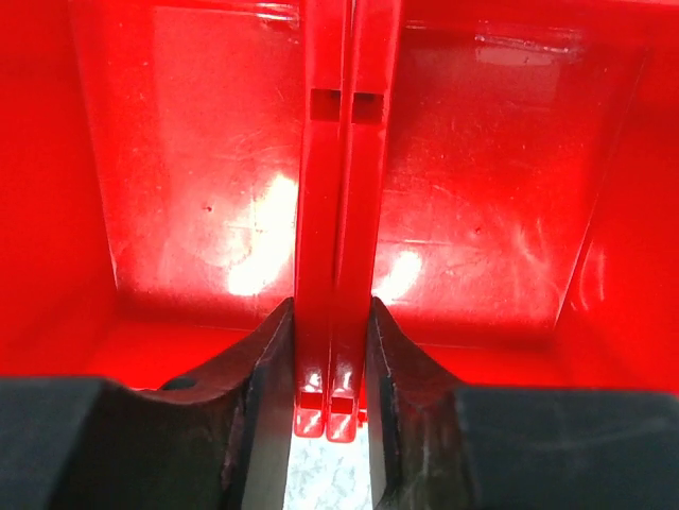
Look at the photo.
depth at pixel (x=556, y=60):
167 mm
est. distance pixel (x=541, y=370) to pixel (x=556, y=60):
144 mm
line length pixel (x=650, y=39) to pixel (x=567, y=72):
32 mm
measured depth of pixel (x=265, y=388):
82 mm
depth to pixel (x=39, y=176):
160 mm
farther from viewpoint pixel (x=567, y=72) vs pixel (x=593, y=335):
pixel (x=593, y=335)
